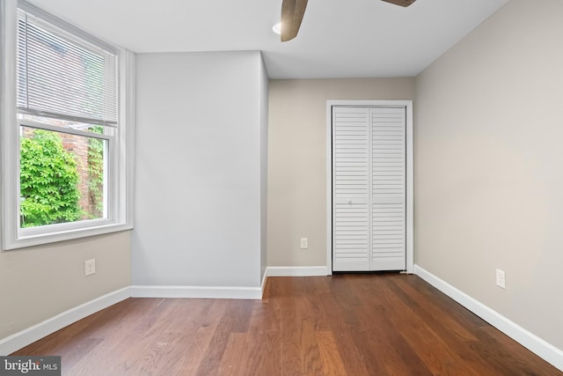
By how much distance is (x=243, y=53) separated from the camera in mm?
2631

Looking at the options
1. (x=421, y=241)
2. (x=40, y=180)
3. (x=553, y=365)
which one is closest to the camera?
(x=553, y=365)

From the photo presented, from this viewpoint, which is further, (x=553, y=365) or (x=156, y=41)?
(x=156, y=41)

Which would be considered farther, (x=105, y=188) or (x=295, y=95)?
(x=295, y=95)

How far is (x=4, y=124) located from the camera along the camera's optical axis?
5.84 feet

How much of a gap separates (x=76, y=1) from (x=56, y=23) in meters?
0.34

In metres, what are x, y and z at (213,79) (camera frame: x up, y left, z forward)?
(1.04, 0.65, 2.65)

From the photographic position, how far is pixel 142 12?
2.05m

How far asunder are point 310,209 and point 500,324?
6.40 feet

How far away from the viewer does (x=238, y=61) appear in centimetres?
263

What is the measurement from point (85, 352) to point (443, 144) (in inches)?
134

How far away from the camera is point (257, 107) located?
2.62 meters

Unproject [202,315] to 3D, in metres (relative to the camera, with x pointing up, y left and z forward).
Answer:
(-1.05, 0.65, 2.28)

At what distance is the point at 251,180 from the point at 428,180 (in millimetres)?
1946

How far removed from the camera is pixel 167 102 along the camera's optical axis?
2.66 meters

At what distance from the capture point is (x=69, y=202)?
227 cm

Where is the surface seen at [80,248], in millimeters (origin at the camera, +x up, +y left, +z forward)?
(-492, 1629, 2242)

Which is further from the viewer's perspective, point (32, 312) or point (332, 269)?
point (332, 269)

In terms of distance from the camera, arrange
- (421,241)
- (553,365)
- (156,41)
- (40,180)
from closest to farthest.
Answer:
(553,365) → (40,180) → (156,41) → (421,241)

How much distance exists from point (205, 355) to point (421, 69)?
3.43 m

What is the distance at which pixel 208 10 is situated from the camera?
2.01m

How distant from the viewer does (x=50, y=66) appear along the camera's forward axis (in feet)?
6.85

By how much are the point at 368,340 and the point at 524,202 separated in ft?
4.61
